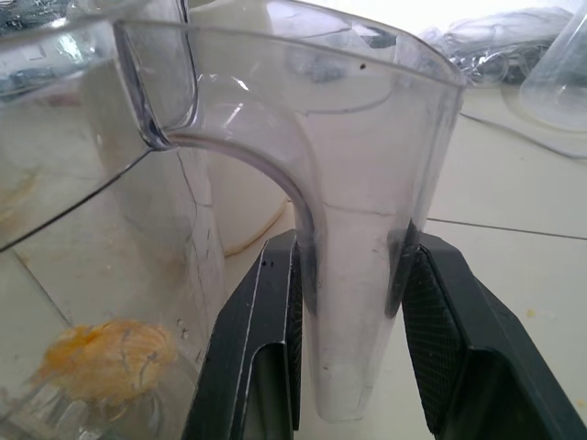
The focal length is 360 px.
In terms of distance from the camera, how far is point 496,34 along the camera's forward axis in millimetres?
453

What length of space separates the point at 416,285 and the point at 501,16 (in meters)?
0.55

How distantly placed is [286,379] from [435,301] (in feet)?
0.10

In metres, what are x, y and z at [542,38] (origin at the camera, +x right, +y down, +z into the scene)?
(0.305, -0.222, 0.433)

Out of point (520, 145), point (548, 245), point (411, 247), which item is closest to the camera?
point (411, 247)

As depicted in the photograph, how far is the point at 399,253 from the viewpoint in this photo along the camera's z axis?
79mm

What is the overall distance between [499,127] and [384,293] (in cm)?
36.3

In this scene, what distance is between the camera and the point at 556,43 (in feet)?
1.21

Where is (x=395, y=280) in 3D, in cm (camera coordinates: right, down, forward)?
(2.3, 1.3, 8.1)

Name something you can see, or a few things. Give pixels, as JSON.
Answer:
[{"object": "side handle", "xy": [353, 276]}, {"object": "little fruit", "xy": [105, 352]}]

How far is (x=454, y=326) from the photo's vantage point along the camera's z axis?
62 mm

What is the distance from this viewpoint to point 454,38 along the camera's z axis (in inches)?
18.21

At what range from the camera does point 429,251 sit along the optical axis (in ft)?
0.25

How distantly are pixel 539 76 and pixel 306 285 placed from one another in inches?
17.62

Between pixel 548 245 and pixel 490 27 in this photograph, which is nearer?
pixel 548 245

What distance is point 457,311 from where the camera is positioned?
0.06 metres

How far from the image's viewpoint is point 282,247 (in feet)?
0.26

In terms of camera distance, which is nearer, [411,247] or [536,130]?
[411,247]
